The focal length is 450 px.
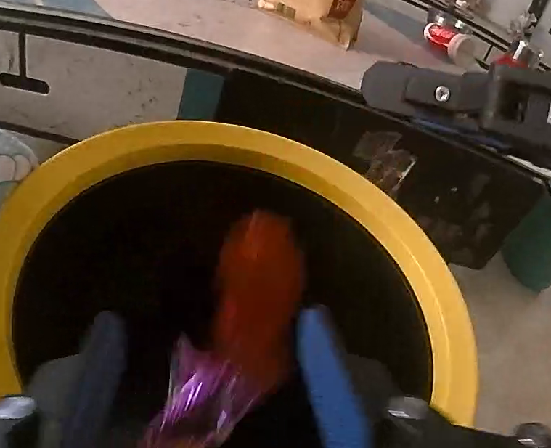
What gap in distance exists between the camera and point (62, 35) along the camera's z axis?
0.60m

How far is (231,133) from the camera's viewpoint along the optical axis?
30.5cm

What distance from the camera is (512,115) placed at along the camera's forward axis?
103 mm

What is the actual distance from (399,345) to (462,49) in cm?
92.8

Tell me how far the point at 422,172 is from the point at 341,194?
1.600 ft

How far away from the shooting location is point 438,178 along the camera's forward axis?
752mm

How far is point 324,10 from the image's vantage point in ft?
2.36

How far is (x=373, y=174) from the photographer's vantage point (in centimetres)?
75.5

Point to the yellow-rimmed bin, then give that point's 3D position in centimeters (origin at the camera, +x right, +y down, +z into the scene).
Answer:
[440,278], at (10.8, 3.5, 27.7)

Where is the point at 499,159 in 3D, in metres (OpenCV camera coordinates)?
(0.398, -0.110, 0.715)

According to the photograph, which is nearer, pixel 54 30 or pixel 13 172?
pixel 13 172

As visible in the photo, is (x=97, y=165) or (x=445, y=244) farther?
(x=445, y=244)

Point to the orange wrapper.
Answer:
(258, 285)

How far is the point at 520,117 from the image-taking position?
0.10m

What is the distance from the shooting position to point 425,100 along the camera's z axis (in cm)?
14.6

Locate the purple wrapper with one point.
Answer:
[189,412]

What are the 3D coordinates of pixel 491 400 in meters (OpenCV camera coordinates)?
(0.502, 0.391, 0.872)

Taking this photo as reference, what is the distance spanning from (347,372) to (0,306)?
0.16 m

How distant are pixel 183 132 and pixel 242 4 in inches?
23.84

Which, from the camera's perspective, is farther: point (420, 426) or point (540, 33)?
point (540, 33)
